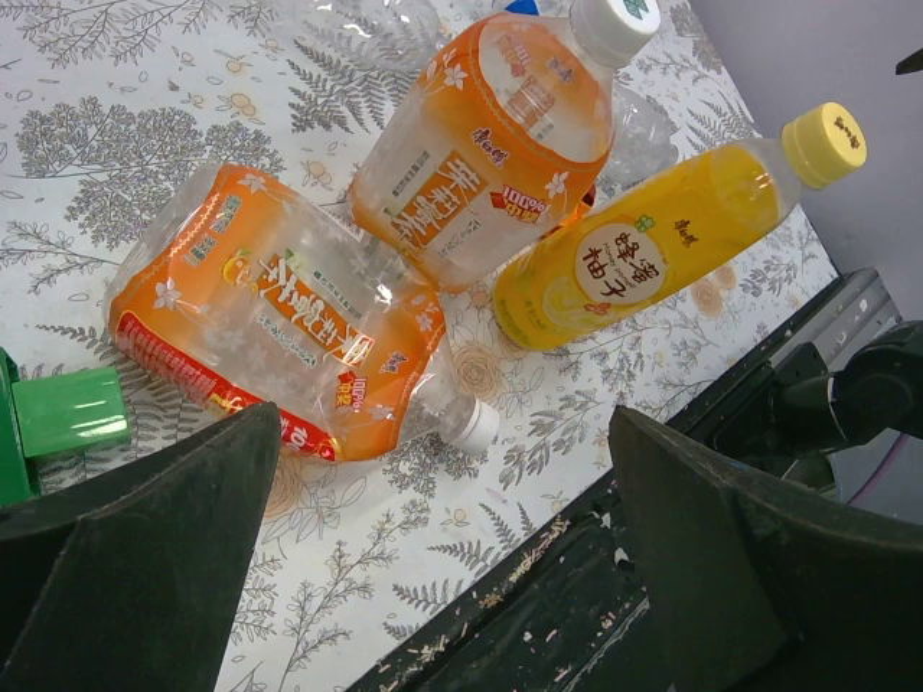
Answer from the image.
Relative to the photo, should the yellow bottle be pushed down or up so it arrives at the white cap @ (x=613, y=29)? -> up
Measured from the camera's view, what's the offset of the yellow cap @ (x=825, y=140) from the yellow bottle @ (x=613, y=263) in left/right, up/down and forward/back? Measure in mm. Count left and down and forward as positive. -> (-59, -35, -81)
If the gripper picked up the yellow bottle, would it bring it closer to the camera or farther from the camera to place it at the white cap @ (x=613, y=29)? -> closer
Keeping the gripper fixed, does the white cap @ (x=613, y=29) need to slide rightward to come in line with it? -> no
